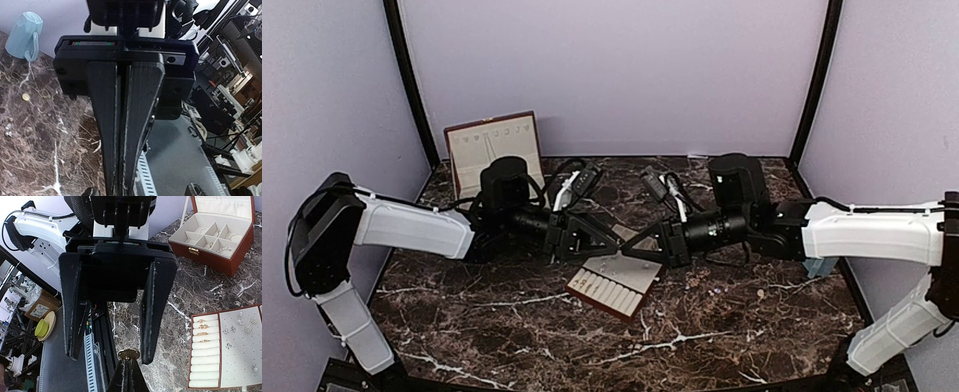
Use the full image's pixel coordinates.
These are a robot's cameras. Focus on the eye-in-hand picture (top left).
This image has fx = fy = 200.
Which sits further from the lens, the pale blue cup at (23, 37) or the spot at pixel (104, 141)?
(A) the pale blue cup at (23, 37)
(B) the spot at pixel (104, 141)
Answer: A
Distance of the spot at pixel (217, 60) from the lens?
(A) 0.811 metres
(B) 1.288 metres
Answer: A
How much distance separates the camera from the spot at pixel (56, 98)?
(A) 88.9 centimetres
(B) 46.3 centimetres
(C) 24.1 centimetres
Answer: B
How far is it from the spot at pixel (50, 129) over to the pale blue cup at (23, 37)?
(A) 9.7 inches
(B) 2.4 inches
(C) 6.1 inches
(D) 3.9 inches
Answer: A
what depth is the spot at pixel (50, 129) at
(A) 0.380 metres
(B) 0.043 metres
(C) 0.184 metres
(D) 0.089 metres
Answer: A
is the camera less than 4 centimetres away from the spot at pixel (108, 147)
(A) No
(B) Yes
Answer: A
